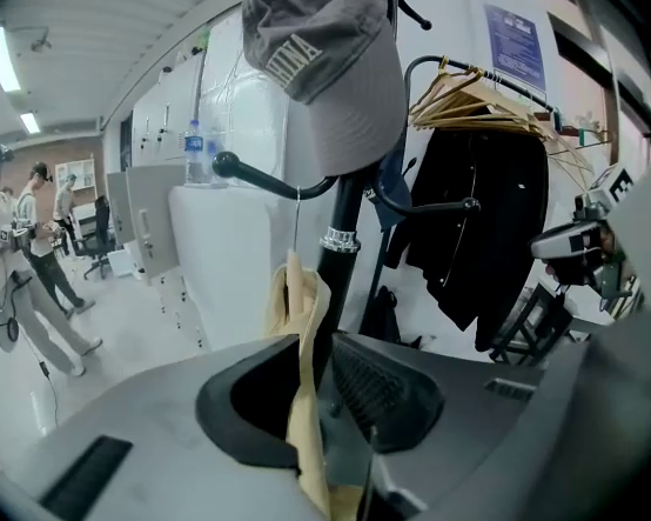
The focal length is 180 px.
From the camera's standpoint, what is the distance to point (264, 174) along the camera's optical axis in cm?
13.6

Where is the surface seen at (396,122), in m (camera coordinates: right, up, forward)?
(0.063, 0.116, 0.123)

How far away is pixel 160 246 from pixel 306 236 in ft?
1.84

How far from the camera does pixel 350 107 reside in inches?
4.62

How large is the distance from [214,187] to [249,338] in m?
0.50

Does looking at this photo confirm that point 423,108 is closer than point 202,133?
No

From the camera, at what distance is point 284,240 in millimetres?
423

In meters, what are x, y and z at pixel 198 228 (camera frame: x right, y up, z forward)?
(-0.395, 0.095, 0.467)

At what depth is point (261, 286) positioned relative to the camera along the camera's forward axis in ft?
1.43

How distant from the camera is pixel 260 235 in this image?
0.38 meters

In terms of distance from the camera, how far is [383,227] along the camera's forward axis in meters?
0.50

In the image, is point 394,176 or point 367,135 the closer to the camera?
point 367,135

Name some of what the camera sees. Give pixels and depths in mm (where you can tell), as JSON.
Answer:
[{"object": "coat rack", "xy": [346, 201], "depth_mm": 195}, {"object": "tan garment", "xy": [306, 295]}]

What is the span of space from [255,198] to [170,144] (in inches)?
26.03

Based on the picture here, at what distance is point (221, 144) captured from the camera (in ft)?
1.46

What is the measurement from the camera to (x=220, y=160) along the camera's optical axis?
0.356ft

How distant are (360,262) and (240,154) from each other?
71.8 centimetres

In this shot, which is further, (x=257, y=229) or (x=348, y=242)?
(x=257, y=229)
